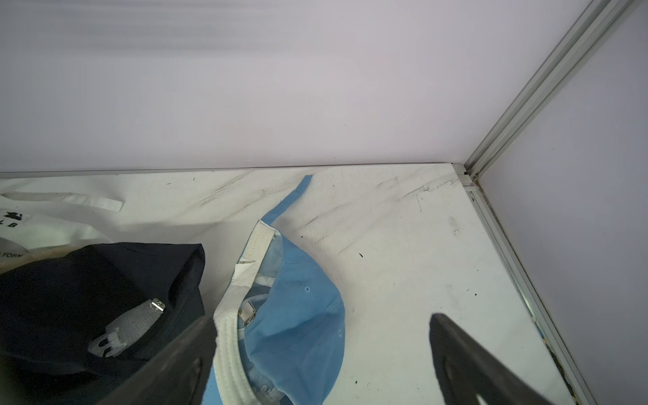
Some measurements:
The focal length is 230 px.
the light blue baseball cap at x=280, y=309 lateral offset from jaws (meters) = left: 0.05
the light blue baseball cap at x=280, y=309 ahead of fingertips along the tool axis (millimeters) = 121
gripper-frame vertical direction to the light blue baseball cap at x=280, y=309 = down
